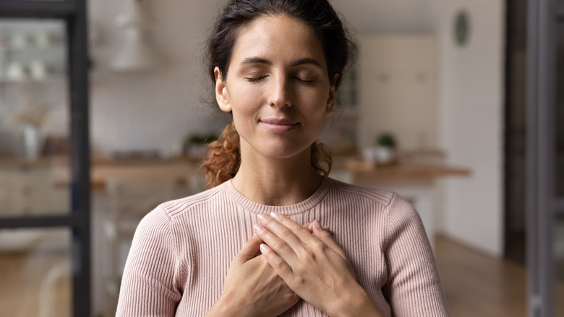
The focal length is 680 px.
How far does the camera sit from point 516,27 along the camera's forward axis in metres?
5.96

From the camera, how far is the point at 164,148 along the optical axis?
286 inches

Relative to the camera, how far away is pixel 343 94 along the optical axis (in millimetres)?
7105

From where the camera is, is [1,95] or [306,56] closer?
[306,56]

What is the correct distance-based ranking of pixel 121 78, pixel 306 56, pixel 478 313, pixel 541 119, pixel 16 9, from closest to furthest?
pixel 306 56 → pixel 16 9 → pixel 541 119 → pixel 478 313 → pixel 121 78

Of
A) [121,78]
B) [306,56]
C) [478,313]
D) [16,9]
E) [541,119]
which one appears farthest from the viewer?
[121,78]

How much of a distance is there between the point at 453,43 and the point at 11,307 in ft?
18.9

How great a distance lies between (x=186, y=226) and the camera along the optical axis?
3.19 feet

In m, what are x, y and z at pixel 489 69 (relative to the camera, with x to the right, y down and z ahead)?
(1.91, -0.81, 6.26)

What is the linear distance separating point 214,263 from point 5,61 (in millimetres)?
1677

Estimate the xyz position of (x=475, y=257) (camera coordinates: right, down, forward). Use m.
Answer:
(1.73, 0.89, 6.10)

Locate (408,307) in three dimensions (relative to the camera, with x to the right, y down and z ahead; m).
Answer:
(0.18, 0.21, 0.96)

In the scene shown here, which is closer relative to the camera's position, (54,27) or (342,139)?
(54,27)

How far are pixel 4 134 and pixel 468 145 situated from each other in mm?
5295

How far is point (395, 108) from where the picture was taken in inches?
287

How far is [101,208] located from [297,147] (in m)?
4.50

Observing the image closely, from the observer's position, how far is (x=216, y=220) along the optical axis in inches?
38.9

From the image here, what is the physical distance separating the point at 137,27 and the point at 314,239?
618 cm

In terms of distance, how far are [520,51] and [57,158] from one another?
471cm

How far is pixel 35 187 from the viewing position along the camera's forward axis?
7.43 feet

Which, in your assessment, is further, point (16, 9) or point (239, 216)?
point (16, 9)

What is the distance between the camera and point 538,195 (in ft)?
9.47

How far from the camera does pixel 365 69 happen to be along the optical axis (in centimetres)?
719
